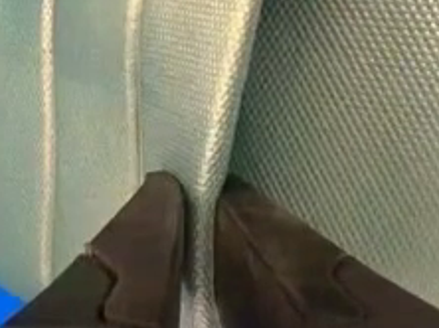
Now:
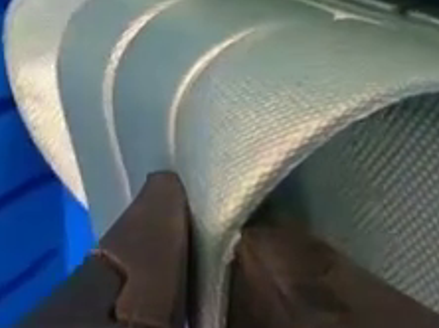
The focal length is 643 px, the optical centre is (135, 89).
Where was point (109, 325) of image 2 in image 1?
on the gripper
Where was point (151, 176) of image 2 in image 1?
on the gripper
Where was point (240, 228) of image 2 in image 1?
on the gripper
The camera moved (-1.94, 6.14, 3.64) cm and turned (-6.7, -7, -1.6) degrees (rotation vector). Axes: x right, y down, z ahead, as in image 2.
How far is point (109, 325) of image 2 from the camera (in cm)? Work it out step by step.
In image 1: it moves with the camera, so can't triangulate
Depth ≈ 5.9 cm
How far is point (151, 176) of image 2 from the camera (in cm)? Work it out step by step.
In image 1: it moves with the camera, so can't triangulate
Depth ≈ 10.5 cm
